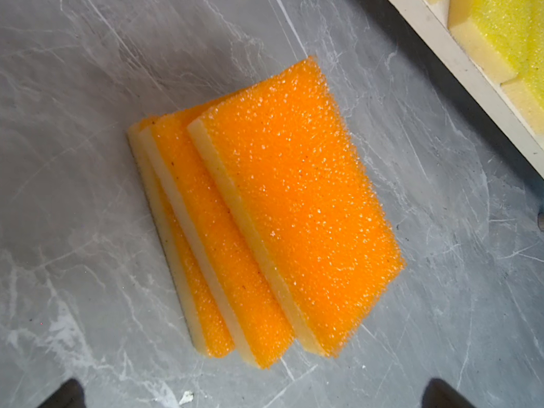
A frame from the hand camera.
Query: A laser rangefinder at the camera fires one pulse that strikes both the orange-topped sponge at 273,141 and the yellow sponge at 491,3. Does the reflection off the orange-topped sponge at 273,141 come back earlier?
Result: yes
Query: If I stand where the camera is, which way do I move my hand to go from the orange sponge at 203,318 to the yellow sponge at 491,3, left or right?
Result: right
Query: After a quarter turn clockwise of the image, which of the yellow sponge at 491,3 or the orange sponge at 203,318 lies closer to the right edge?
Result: the yellow sponge
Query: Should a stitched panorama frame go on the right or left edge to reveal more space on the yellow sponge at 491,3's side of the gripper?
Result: right
